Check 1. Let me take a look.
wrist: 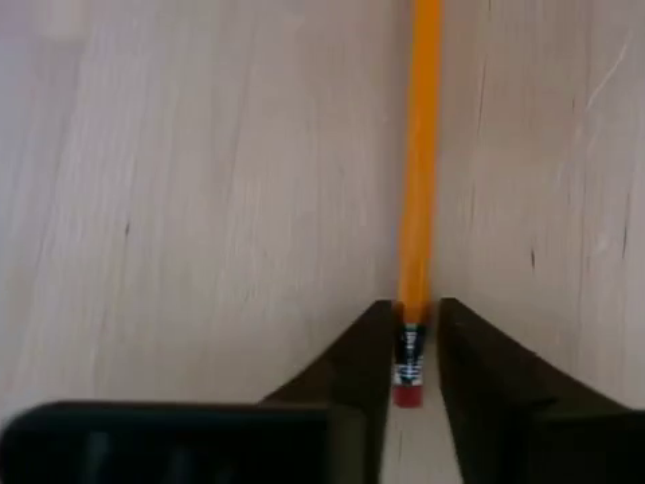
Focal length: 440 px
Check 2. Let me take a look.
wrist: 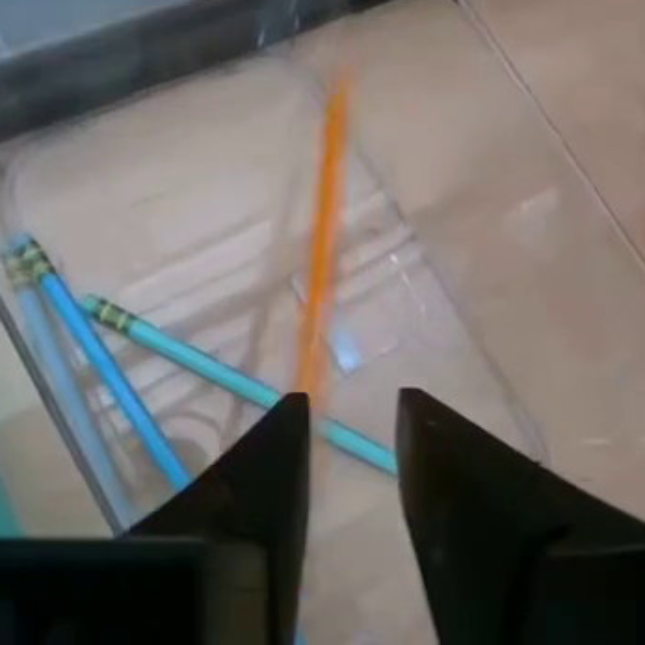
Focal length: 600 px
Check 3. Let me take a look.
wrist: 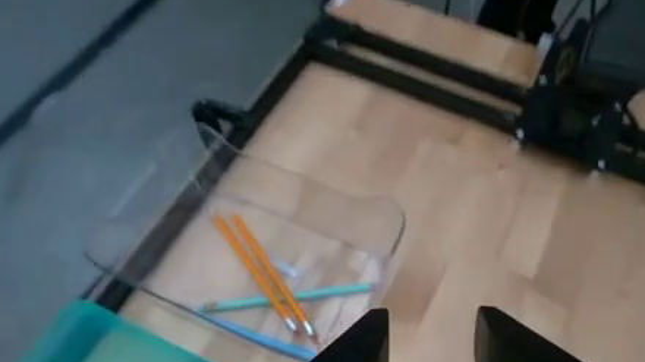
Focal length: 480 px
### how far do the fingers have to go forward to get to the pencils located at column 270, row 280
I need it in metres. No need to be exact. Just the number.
0.37

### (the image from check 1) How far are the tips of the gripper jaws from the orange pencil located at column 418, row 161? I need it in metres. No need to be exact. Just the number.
0.04

